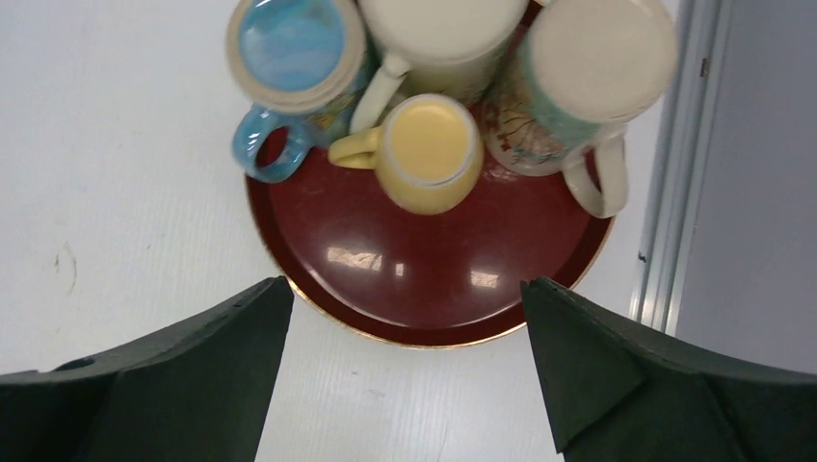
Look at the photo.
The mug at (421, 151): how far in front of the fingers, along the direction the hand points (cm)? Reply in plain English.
The along-axis distance from the fingertips to the mug at (421, 151) works out to 11.6 cm.

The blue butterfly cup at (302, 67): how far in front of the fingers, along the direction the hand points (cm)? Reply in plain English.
The along-axis distance from the fingertips to the blue butterfly cup at (302, 67) works out to 14.6 cm.

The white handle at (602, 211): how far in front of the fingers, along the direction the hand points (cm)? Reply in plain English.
The along-axis distance from the fingertips to the white handle at (602, 211) works out to 13.0 cm.

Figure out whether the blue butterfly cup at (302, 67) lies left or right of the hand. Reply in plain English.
With respect to the fingers, the blue butterfly cup at (302, 67) is located on the left.

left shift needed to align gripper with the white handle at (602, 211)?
no

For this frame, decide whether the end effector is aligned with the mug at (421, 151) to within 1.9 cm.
no

